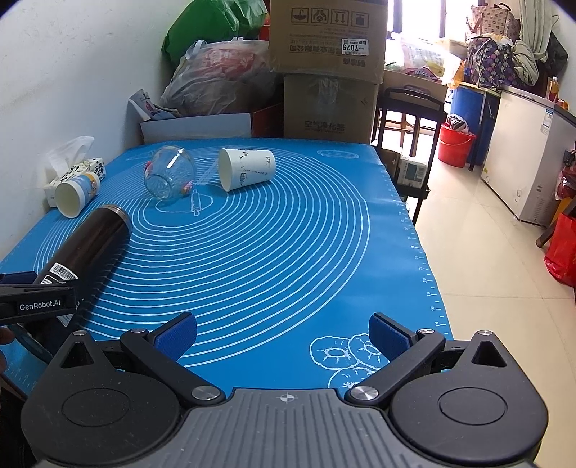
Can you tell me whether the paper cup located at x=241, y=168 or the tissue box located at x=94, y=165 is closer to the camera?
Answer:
The paper cup
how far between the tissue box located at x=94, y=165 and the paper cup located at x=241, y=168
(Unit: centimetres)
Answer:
35.7 cm
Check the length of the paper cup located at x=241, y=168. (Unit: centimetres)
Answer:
9.0 cm
